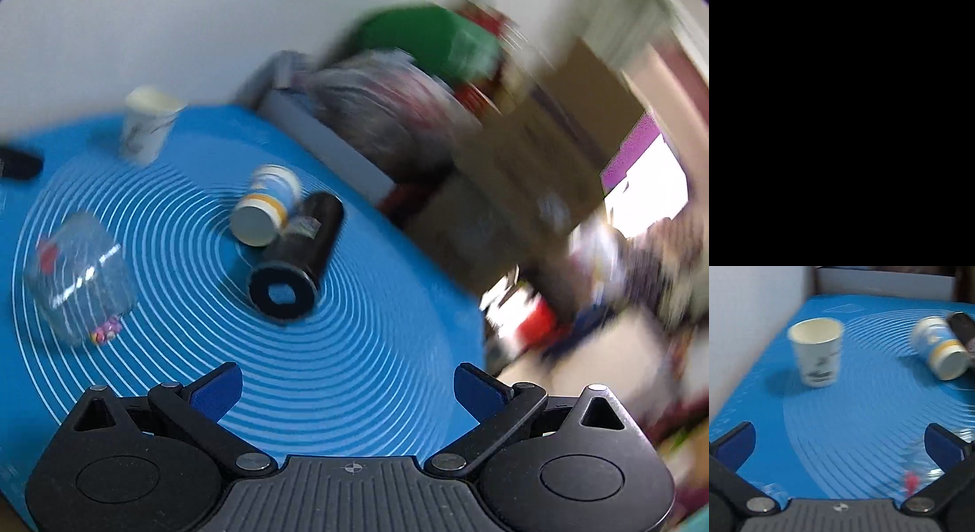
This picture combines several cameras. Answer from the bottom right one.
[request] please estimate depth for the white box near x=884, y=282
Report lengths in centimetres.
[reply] 68.4
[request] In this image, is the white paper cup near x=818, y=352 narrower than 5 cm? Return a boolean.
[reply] false
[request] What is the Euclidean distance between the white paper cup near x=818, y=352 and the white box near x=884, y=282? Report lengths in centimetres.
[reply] 41.6
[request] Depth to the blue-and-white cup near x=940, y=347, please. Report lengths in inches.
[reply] 14.4
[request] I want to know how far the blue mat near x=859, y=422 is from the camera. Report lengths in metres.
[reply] 0.324
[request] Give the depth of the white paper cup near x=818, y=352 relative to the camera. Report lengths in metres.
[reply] 0.345
